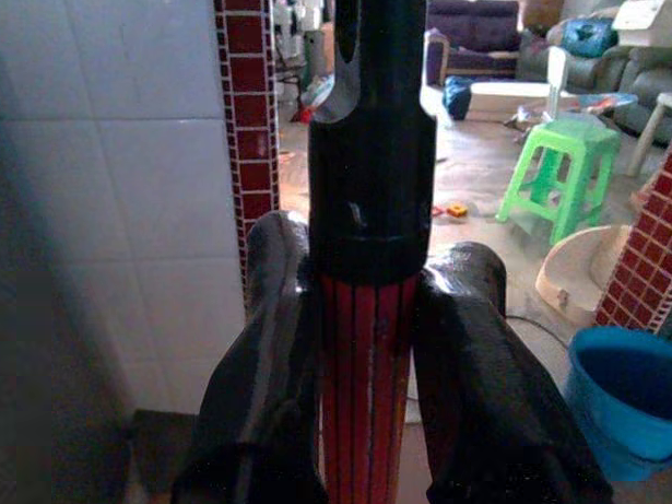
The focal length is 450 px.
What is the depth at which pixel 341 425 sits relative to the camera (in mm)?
101

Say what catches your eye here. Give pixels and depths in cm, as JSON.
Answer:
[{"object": "ribbed red handle", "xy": [363, 375], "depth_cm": 9.1}]

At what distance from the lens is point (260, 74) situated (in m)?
0.593

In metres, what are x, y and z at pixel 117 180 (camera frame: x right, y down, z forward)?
(-0.325, -0.106, 0.660)

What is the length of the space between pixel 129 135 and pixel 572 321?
4.298 feet

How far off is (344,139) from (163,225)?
700 mm

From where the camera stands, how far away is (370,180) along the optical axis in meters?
0.069

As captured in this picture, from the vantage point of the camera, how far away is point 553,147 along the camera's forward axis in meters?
1.690

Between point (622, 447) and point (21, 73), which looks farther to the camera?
point (622, 447)

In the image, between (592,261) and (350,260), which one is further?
(592,261)

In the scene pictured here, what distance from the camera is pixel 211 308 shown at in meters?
0.813

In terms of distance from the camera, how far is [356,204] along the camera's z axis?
0.071 metres

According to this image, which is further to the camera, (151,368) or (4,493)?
(151,368)

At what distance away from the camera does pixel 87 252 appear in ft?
2.376

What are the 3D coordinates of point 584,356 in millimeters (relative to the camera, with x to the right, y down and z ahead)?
(563, 238, 1010)

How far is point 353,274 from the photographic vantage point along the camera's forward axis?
3.06 inches

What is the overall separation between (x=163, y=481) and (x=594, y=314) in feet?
3.768

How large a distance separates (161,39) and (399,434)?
1.963ft
